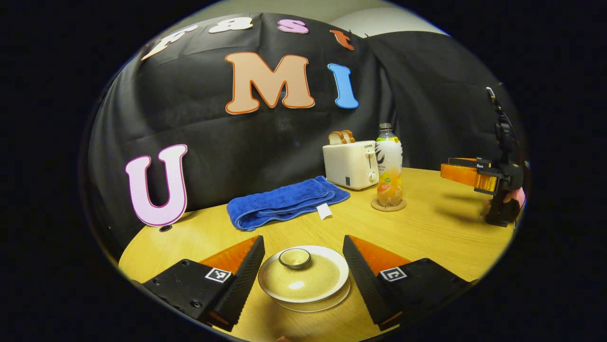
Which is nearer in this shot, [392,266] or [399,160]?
[392,266]

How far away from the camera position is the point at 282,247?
10.09 inches

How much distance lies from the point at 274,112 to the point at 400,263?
2.069 ft

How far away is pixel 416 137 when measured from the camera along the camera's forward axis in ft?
2.96

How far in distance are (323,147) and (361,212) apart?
41.5 cm

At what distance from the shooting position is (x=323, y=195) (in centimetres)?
46.4

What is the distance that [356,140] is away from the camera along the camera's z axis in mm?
821

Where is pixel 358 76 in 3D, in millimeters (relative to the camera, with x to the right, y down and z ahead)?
(387, -785, 824)

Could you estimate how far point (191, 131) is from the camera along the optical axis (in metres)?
0.45

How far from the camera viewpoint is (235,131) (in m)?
0.52

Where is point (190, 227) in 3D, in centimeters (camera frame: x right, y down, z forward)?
(-35.9, 19.4, 35.0)

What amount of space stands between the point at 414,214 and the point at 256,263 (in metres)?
0.35

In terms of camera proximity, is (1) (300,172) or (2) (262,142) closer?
(2) (262,142)

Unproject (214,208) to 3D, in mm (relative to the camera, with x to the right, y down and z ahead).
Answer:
(-362, 161, 517)

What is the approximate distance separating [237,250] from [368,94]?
3.837 feet

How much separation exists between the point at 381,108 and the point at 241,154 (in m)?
1.06

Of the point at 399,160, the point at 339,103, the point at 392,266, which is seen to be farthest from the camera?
the point at 339,103

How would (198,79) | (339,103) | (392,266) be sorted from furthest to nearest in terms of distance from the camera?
(339,103)
(198,79)
(392,266)

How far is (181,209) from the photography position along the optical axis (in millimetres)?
394

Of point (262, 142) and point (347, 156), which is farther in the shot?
point (262, 142)

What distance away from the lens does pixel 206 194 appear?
1.708 ft

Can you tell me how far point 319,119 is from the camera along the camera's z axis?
2.230ft

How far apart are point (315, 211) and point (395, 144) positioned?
28.6 centimetres
